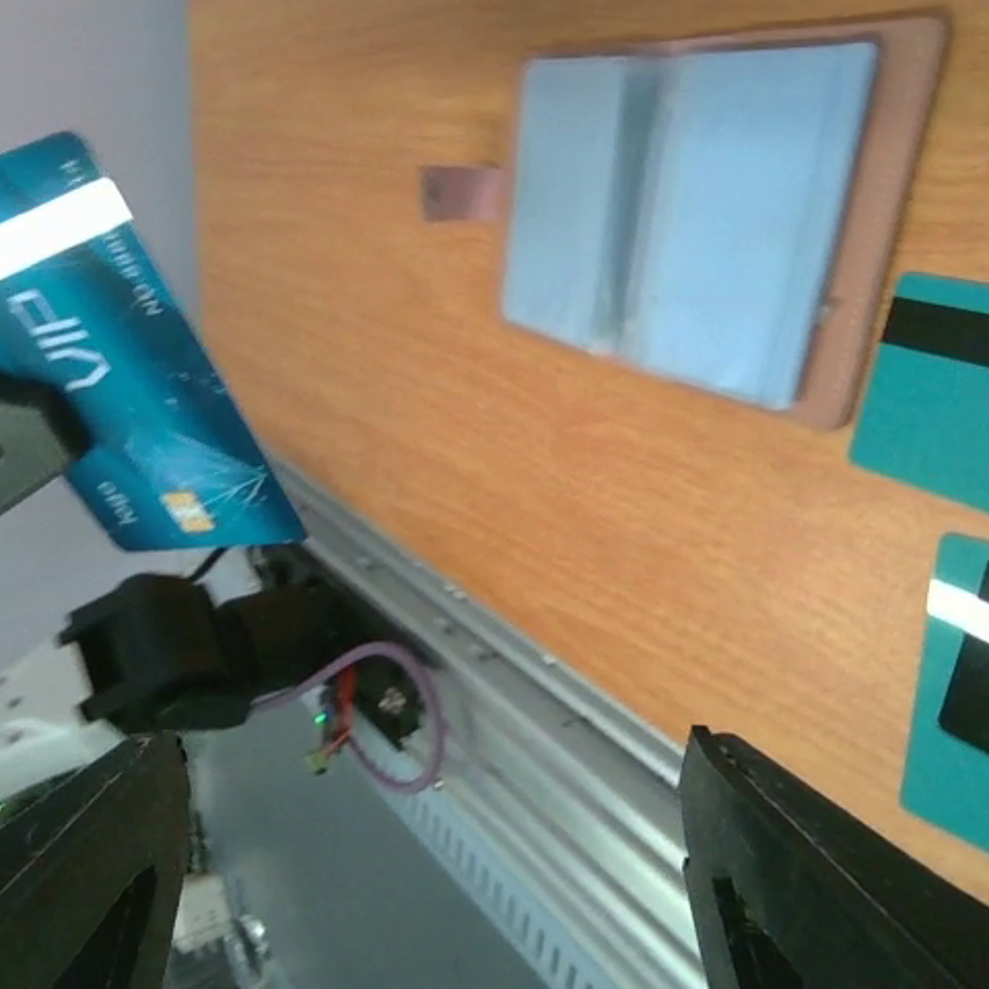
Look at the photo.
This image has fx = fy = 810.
The lateral offset of the teal VIP card at [977, 413] from the gripper fingertips is 0.13 m right.
Measured along the approach axis, the fingertips are short of the blue credit card at [25, 252] by 0.07 m.
The left-right offset of the blue credit card at [25, 252] with respect to the end effector is 0.07 m left.
To be aimed dead at the blue credit card at [25, 252], I should move in my camera view up.
